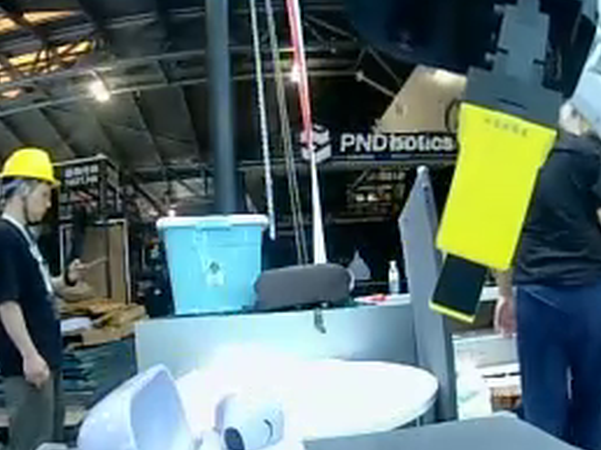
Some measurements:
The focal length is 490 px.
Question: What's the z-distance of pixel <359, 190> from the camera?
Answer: Depth: 5688mm.

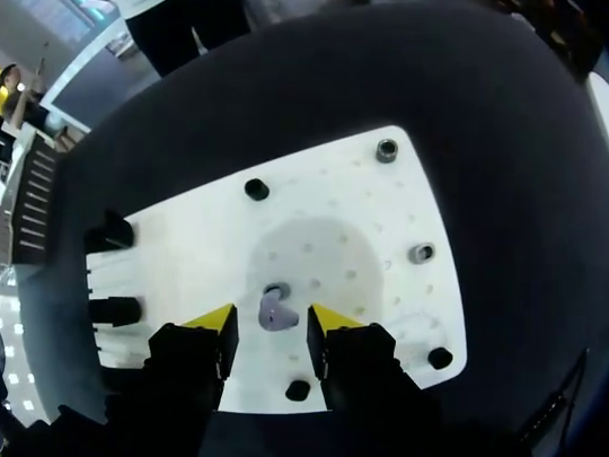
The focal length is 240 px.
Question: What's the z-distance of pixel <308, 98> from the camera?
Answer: Depth: 156mm.

